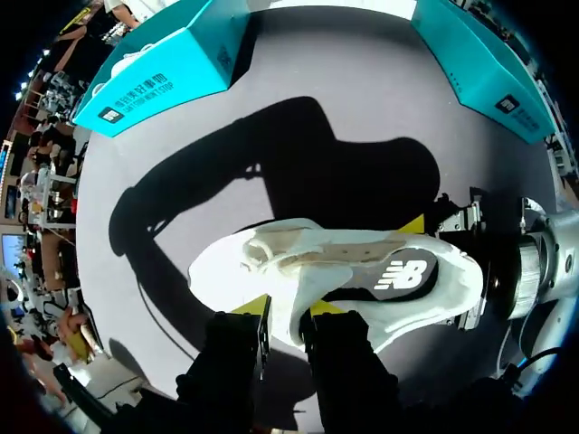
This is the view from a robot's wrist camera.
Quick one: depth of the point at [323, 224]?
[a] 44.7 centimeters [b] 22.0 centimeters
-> [b] 22.0 centimeters
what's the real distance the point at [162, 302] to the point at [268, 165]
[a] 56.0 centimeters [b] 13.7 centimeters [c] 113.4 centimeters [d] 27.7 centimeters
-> [d] 27.7 centimeters
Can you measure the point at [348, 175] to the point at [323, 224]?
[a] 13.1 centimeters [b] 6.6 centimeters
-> [b] 6.6 centimeters
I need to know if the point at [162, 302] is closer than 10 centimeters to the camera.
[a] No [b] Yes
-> [a] No
